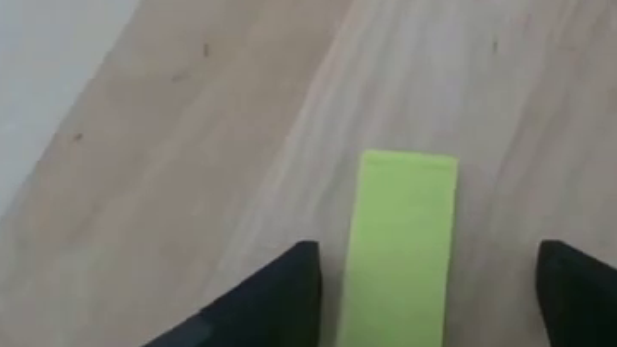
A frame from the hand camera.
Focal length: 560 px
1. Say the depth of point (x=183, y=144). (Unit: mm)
114
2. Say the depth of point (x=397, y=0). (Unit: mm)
115
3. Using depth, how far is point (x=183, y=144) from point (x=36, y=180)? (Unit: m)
0.030
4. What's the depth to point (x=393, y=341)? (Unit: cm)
9.6
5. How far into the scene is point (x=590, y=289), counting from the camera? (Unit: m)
0.079
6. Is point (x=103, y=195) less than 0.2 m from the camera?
yep
